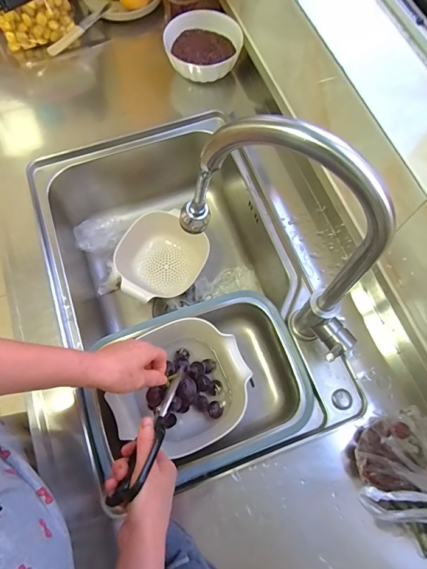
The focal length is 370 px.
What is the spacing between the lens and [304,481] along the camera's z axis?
1.735ft

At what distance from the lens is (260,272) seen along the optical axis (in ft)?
2.736

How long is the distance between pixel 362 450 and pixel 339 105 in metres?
0.607

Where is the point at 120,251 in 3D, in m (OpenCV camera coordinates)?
(-0.216, -0.076, 0.859)

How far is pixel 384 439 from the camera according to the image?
520 millimetres

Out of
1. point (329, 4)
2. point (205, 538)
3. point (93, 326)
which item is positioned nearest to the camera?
point (205, 538)

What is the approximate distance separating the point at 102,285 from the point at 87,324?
10.3cm

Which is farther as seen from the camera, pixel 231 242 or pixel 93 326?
pixel 231 242

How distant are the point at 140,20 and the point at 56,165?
1.368 ft

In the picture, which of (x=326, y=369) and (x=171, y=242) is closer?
(x=326, y=369)

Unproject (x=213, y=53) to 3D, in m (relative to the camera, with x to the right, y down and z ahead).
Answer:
(0.001, -0.468, 0.747)

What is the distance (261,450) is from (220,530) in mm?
119

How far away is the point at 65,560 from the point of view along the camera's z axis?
39.3cm

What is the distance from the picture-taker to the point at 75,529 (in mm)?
540

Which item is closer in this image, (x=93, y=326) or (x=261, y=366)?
(x=261, y=366)

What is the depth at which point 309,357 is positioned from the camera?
0.603 metres

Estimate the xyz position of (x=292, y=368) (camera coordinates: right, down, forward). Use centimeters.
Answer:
(12.9, 13.7, 60.3)

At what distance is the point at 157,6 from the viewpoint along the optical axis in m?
0.852

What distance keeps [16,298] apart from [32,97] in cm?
67.2

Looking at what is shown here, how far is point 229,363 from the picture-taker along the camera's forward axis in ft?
1.984

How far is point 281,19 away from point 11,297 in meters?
0.740

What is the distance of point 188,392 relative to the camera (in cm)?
55.2

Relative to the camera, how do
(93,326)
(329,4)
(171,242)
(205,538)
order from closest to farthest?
(205,538)
(329,4)
(93,326)
(171,242)
